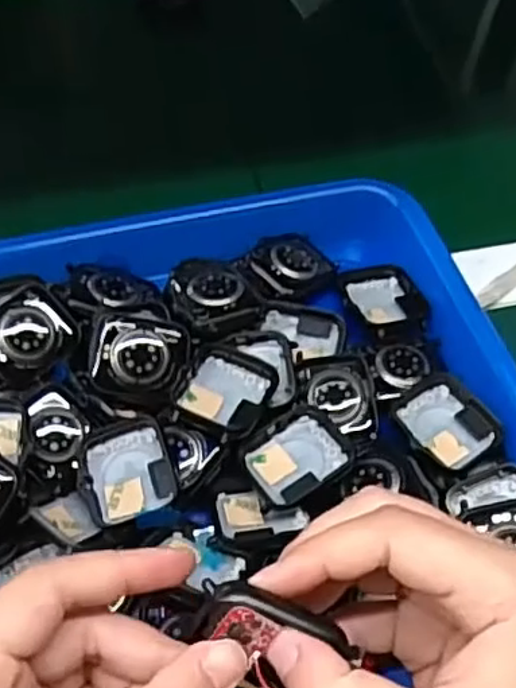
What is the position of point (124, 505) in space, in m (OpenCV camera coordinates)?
(-0.053, 0.064, 0.304)

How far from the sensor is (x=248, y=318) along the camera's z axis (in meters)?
0.34

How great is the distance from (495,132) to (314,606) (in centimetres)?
192.4

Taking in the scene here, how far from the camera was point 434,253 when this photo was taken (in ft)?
1.27

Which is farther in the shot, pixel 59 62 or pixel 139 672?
pixel 59 62

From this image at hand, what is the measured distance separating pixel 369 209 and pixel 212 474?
0.17 m

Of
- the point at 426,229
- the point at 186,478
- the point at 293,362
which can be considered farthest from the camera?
the point at 426,229

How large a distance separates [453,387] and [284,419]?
3.01 inches

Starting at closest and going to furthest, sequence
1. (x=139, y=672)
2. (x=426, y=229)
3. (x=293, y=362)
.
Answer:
(x=139, y=672), (x=293, y=362), (x=426, y=229)

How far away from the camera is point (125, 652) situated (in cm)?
21.5

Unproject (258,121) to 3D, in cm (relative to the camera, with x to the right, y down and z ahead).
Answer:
(-0.1, -52.8, 195.4)

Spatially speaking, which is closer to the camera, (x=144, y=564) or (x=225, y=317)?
(x=144, y=564)

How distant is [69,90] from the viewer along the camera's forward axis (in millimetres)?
1180

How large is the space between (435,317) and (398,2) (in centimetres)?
177.9

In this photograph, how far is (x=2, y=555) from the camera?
27.5 centimetres

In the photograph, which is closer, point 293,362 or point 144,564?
point 144,564

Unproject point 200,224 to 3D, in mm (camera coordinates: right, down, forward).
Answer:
(-29, -58, 394)

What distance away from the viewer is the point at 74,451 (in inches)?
12.28

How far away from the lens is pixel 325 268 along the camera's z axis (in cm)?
39.3

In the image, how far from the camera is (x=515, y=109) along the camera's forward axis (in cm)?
193.8

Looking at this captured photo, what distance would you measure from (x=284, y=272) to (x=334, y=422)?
0.09 meters

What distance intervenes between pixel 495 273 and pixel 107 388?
0.713 ft

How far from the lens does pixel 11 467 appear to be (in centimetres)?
28.2
